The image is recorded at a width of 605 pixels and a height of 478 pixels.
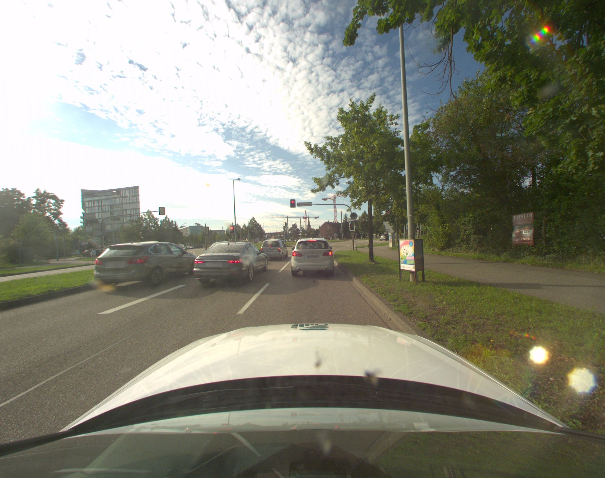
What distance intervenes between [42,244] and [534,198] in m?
46.7

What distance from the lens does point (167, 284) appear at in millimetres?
8249

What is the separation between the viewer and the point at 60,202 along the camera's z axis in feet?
177

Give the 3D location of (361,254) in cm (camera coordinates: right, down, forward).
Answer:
(408, 122, 1686)

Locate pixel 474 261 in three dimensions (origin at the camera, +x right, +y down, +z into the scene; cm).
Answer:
(699, 100, 941)

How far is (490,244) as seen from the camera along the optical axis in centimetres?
1017

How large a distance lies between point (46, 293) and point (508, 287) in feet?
40.4

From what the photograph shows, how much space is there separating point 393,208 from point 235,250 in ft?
93.8

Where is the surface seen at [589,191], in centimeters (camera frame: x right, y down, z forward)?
(812, -130, 651)

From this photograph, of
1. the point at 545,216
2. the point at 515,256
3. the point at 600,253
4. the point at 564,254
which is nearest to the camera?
the point at 600,253

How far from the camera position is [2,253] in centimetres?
2192

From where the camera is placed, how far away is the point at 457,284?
595 centimetres

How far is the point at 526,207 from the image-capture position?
351 inches

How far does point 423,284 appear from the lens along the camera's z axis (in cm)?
608

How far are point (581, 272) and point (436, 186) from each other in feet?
34.1

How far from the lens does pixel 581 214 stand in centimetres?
667

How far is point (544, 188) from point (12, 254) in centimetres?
4473

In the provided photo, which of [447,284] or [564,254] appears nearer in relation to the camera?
[447,284]

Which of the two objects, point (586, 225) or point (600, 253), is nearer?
point (600, 253)

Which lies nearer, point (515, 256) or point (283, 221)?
point (515, 256)

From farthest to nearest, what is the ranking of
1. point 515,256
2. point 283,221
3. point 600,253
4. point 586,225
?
1. point 283,221
2. point 515,256
3. point 586,225
4. point 600,253

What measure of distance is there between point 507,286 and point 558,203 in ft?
15.0

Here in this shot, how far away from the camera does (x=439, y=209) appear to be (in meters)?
16.3
